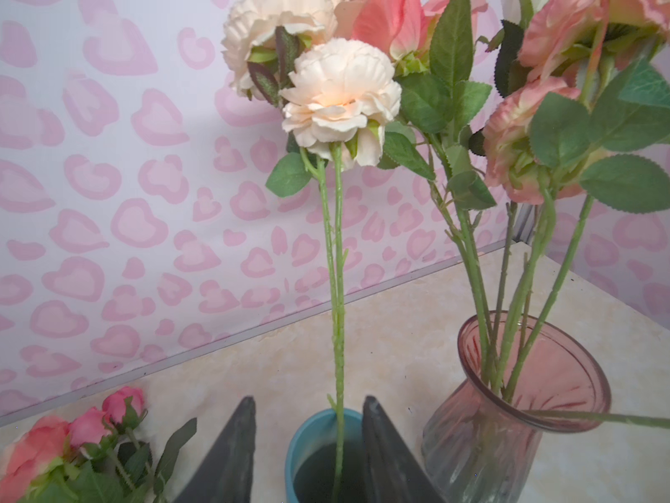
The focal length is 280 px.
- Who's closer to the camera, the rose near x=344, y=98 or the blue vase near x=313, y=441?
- the rose
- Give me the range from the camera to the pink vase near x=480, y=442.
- around 0.260 m
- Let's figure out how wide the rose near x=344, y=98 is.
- around 0.063 m
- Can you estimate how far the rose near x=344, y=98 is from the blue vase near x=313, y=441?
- around 0.212 m
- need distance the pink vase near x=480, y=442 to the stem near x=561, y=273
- around 0.159 m
